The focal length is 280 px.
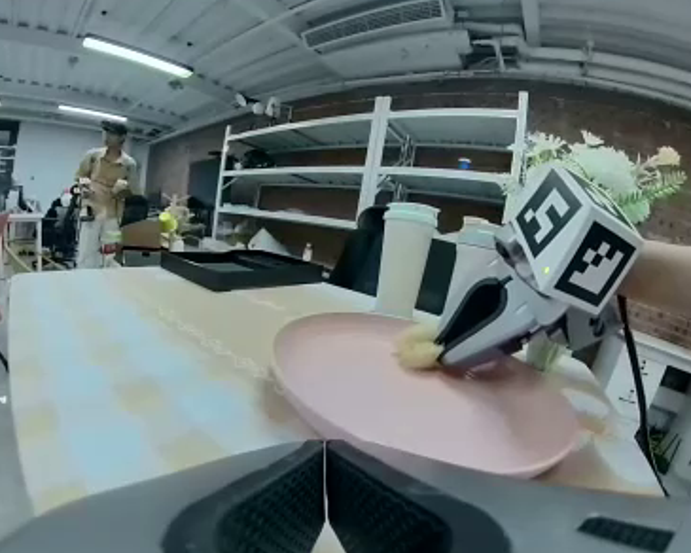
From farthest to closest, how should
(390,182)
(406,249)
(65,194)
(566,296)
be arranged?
(65,194), (390,182), (406,249), (566,296)

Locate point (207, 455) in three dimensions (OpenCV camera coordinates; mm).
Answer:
(-74, 96, 126)

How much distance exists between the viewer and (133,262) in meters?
0.965

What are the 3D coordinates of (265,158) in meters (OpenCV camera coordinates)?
(-0.910, -1.401, 3.172)

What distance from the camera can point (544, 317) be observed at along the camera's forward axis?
0.658ft

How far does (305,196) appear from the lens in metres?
3.122

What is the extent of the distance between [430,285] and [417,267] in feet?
3.056

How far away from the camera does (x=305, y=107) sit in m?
3.169

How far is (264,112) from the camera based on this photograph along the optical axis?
2799mm

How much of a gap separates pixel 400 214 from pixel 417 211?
0.027 meters

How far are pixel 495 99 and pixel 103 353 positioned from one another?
2913mm

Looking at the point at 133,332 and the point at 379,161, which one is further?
the point at 379,161

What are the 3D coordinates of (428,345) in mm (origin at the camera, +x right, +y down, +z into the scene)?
(85, 69, 279)

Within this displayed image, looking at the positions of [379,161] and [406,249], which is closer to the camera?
[406,249]

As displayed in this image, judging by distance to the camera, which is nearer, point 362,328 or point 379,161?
point 362,328

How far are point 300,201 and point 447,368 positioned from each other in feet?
10.166

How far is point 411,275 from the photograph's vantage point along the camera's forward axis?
0.474 m

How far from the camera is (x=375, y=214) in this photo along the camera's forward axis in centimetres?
157.8

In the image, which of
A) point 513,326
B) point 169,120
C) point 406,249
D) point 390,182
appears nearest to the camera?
point 513,326

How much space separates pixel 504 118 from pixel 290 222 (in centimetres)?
223.1

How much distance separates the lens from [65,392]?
131mm

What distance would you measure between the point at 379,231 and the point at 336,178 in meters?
1.364

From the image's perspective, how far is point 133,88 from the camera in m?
3.390
